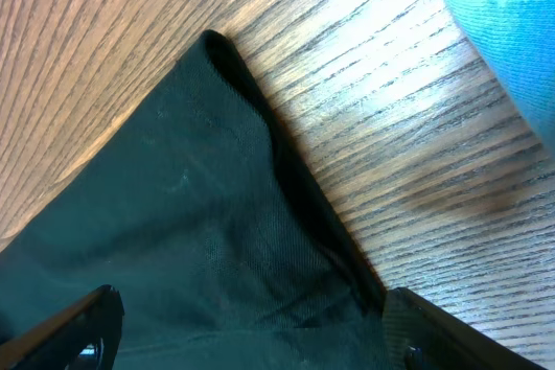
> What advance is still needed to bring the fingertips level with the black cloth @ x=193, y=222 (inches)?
approximately 2.5 in
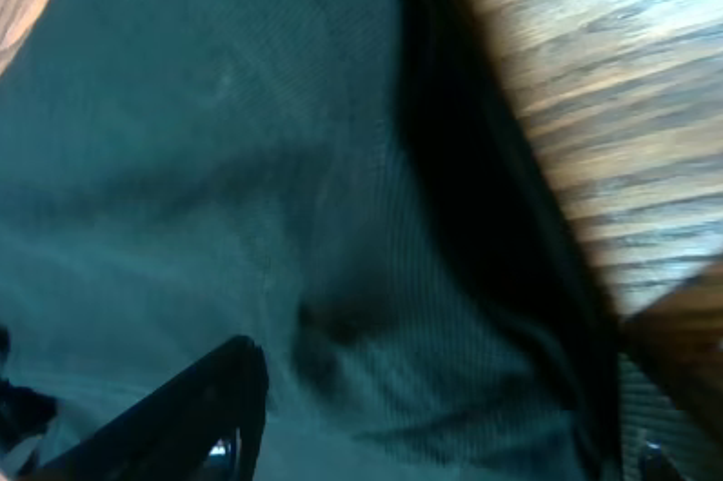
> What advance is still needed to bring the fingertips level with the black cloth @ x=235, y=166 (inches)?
approximately 1.5 in
